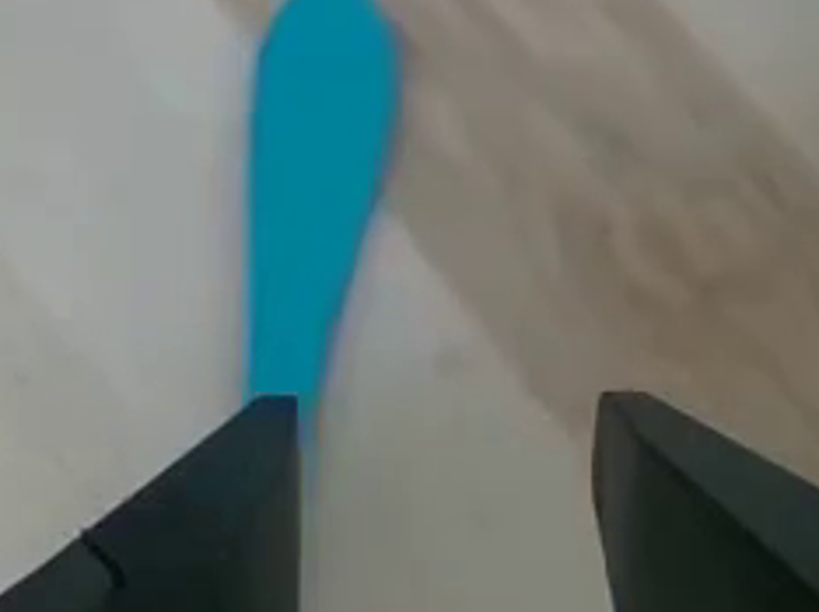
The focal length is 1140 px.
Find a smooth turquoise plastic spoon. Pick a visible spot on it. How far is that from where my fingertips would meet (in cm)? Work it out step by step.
Where the fingertips would meet: pixel (465, 447), depth ≈ 11.0 cm
Smooth turquoise plastic spoon: pixel (309, 183), depth ≈ 15.1 cm
Ahead = object depth - fingertip depth = 15.1 - 11.0 = 4.1 cm
Right of the fingertips ≈ -1.7 cm
Down from the fingertips ≈ -2.8 cm
Straight-line distance = √(ahead² + right² + down²) = √(4.1² + (-1.7)² + (-2.8)²) = 5.2 cm
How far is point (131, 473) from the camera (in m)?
0.147
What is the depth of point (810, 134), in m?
0.149
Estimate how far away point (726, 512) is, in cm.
7.9
